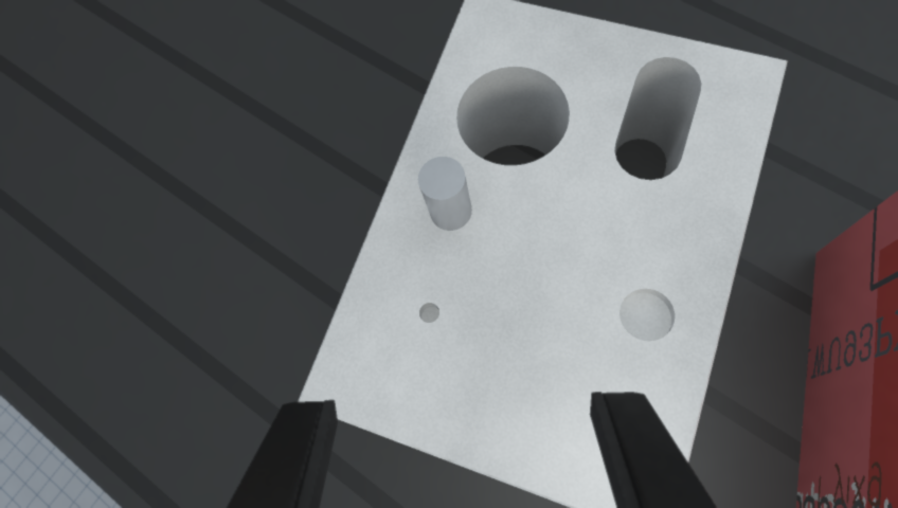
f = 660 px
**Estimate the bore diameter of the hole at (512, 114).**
0.033 m

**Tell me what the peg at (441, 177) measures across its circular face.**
0.012 m

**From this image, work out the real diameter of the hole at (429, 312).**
0.006 m

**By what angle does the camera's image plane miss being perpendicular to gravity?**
20°

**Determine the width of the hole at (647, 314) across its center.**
0.014 m

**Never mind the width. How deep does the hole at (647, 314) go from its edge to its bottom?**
0.004 m

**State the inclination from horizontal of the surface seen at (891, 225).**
90°

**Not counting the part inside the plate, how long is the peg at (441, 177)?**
0.022 m

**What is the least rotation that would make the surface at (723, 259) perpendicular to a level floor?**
90°

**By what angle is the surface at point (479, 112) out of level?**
90°

